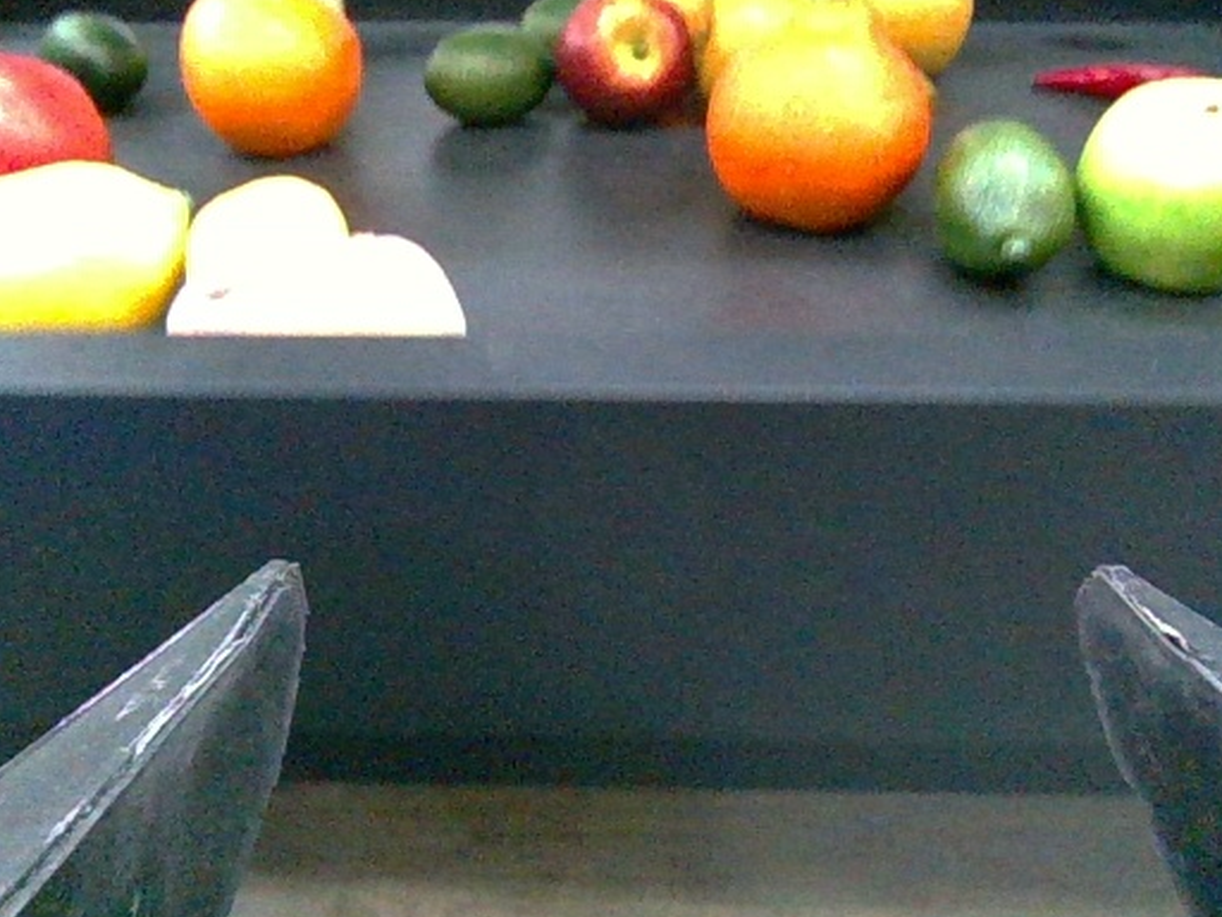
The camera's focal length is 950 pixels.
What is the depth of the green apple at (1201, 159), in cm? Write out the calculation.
Real size ≈ 8.2 cm
Opposite edges: (1201, 77), (1201, 292)
Apparent size = 292 − 77 = 215 px
Depth = focal length × real size / apparent size = 950 × 8.2 / 215 = 36.2 cm
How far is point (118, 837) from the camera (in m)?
0.067
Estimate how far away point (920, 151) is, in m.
0.407
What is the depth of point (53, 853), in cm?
6.1
